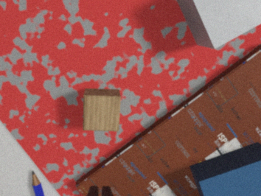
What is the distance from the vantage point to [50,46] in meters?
0.220

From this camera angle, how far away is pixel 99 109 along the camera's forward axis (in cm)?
20.7

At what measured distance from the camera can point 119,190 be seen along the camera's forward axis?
9.44 inches

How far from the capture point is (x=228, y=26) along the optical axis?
192 mm

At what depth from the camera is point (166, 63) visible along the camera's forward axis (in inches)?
9.07

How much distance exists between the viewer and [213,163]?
0.232 m

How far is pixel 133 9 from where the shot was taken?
8.64 inches
